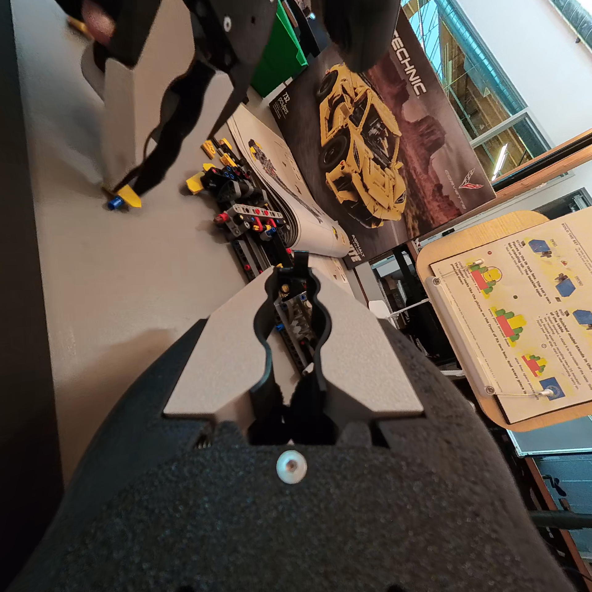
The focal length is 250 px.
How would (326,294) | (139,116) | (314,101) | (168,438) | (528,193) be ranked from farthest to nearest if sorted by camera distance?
(528,193), (314,101), (139,116), (326,294), (168,438)

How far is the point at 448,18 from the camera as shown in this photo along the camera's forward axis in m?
3.58

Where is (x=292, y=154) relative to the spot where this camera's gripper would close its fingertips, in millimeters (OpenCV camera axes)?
(-7, -277, 360)

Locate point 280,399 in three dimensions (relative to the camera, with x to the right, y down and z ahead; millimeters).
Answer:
(-13, 85, 204)

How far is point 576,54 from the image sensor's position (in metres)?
2.73

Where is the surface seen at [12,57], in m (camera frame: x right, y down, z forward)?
(-0.144, -0.120, 0.126)

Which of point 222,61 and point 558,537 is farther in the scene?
point 558,537

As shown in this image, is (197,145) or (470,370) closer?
(197,145)

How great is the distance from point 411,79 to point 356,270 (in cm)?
34.1

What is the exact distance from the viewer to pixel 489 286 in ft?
1.43

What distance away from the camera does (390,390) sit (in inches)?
2.70

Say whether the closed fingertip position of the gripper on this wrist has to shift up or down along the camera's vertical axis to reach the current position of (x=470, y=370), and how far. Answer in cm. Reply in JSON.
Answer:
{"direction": "down", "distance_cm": 13.9}

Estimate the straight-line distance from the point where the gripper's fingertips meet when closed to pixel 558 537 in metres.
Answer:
2.23

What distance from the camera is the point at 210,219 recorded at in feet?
0.74

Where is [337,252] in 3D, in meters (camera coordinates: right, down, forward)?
(0.072, -0.074, 0.426)

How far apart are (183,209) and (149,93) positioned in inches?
3.32

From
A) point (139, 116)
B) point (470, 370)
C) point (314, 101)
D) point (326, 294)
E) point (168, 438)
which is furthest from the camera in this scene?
point (314, 101)

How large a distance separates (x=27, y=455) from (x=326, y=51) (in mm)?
633

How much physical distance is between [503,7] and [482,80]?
2.307 feet

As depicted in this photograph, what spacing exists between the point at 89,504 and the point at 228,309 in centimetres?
6.4

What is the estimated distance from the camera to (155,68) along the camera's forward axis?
126 millimetres

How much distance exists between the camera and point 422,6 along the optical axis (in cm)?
400.4

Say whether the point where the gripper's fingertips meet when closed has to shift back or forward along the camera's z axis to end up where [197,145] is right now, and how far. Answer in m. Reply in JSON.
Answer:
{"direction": "forward", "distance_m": 0.024}

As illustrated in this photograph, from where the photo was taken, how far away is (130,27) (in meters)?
0.11

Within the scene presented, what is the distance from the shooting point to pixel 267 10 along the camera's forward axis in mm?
156

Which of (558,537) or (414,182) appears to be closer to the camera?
(414,182)

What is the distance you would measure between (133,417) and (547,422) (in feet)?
1.85
